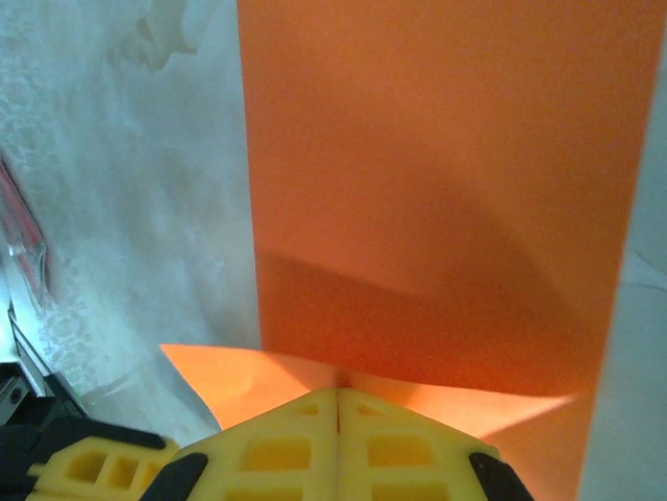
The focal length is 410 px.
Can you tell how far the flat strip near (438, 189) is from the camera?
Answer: 8.8 cm
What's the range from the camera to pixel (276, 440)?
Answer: 7.1 cm
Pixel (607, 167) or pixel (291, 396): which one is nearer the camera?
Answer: pixel (607, 167)
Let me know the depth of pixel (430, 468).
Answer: 6.0 cm
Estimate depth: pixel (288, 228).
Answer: 12.4 cm
